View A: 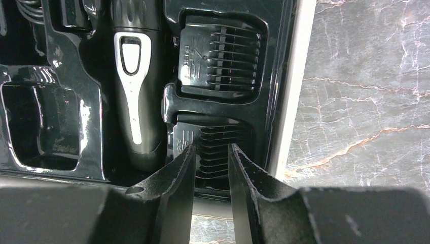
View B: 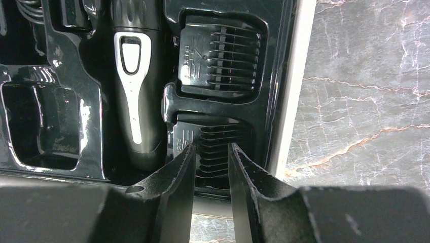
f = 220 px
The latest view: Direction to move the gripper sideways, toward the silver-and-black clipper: left.
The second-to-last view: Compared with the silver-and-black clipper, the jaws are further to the right in the image.
